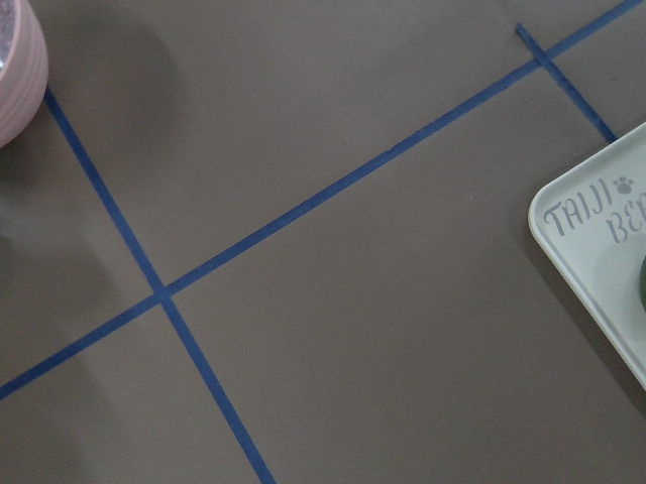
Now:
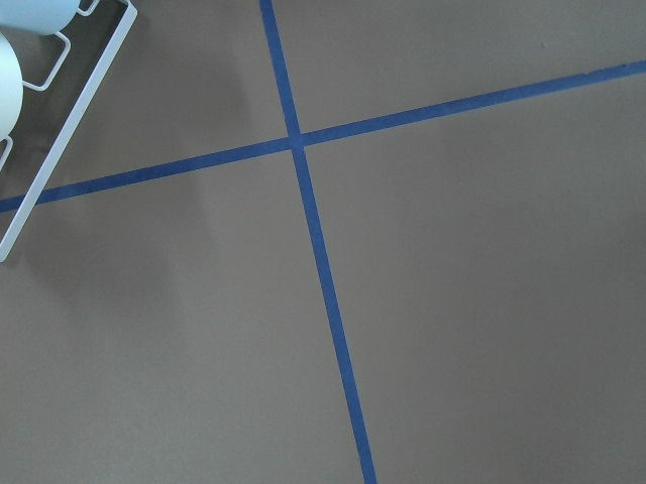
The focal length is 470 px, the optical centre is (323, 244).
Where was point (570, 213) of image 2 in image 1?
[423, 269]
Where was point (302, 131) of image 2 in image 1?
[165, 284]
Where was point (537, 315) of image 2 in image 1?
[431, 372]
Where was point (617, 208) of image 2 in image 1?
[462, 250]
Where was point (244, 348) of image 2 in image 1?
out of view
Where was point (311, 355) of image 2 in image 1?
out of view
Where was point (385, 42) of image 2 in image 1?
[213, 186]
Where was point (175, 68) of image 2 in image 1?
[41, 269]
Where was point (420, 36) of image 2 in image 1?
[240, 171]
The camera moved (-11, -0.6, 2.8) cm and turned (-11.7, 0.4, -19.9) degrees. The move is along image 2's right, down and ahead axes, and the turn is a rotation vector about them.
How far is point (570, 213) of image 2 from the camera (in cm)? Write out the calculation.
Same point in image 1: (423, 269)
Lens distortion: small
Corrected for the turn = (423, 269) rotated by (11.7, -0.4, 19.9) degrees = (422, 207)
Disparity in x = 422 - 570 = -148 px
Pixels from centre = 422 - 323 = 99 px
Depth = (focal length * move right - pixels from centre * move ahead) / disparity = (470 * (-11) - 99 * 2.8) / (-148) = (-5170 - 277.2) / (-148) = -5447.2 / (-148) = 36.8 cm
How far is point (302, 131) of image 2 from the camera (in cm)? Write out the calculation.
Same point in image 1: (165, 284)
Lens distortion: small
Corrected for the turn = (165, 284) rotated by (11.7, -0.4, 19.9) degrees = (171, 132)
Disparity in x = 171 - 302 = -131 px
Pixels from centre = 171 - 323 = -152 px
Depth = (focal length * move right - pixels from centre * move ahead) / disparity = (470 * (-11) - (-152) * 2.8) / (-131) = (-5170 - (-425.6)) / (-131) = -4744.4 / (-131) = 36.2 cm
